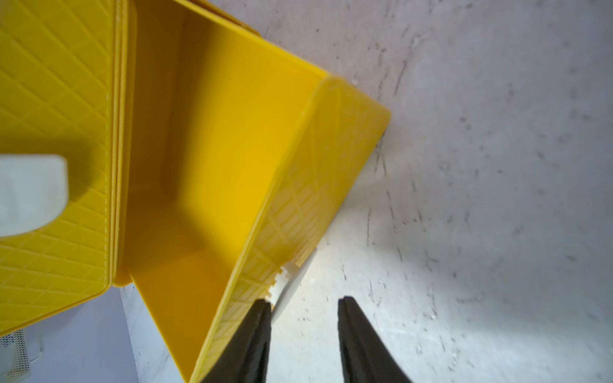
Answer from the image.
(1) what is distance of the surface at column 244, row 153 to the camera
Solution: Around 15.8 centimeters.
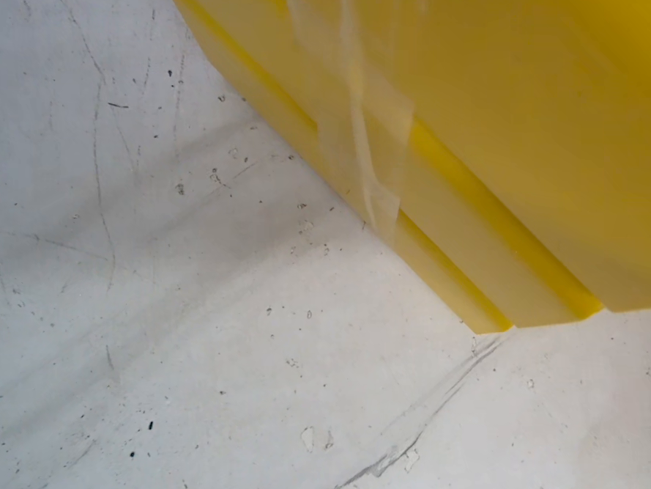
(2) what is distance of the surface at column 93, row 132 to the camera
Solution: Around 30.5 centimeters.
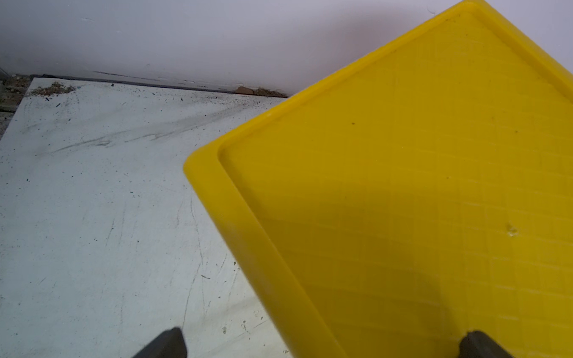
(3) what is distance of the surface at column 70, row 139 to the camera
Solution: Around 39.6 centimeters.
